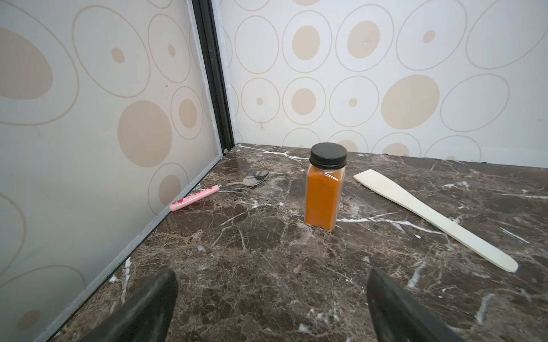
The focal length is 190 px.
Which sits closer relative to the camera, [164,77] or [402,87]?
[164,77]

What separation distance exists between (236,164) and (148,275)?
24.9 cm

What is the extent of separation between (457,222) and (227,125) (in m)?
0.494

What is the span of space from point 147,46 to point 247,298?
380 millimetres

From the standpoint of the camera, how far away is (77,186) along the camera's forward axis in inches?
9.57

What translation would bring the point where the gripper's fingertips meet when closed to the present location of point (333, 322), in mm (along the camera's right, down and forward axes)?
(58, 84, 85)

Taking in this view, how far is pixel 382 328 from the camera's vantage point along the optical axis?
84mm

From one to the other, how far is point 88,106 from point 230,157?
257 millimetres

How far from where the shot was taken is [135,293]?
0.211 metres

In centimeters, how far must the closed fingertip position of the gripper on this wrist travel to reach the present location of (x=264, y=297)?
13.0

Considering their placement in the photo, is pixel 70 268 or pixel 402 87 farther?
pixel 402 87

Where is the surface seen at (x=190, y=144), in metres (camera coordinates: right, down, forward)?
(-0.185, -0.055, 0.437)

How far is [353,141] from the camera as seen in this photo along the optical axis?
1.566 ft

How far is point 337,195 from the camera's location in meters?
0.230

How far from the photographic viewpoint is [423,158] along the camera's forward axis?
40.7cm

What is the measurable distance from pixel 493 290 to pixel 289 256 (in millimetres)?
208

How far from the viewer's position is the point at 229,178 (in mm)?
383

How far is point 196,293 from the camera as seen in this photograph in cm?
20.8

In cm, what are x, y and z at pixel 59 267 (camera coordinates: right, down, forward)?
(-25.9, 11.1, 23.4)

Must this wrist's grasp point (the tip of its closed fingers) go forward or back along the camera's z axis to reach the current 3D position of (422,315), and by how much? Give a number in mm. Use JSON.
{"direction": "back", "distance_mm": 30}

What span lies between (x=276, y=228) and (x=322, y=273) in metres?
0.083

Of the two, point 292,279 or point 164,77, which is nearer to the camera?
point 292,279

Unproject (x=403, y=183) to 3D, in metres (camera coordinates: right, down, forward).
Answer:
(0.237, 0.022, 0.344)

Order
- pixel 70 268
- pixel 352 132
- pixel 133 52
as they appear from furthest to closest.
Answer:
pixel 352 132 > pixel 133 52 > pixel 70 268

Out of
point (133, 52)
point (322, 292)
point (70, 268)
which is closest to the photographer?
point (322, 292)

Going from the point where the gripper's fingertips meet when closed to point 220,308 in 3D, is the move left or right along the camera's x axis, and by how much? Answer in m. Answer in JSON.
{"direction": "left", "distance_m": 0.052}

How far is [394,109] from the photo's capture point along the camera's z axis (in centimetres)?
42.3
